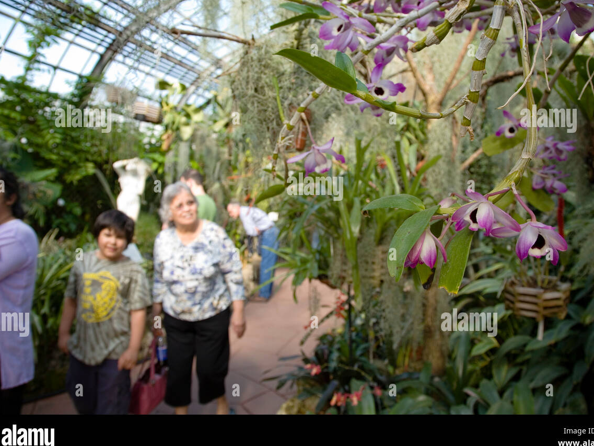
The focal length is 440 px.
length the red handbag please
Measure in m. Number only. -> 0.46
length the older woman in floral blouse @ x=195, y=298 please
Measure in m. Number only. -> 1.41
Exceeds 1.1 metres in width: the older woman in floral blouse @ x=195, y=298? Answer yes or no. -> no
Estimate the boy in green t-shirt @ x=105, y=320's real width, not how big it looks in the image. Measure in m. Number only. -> 0.47
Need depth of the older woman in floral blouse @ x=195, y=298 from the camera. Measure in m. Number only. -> 2.75
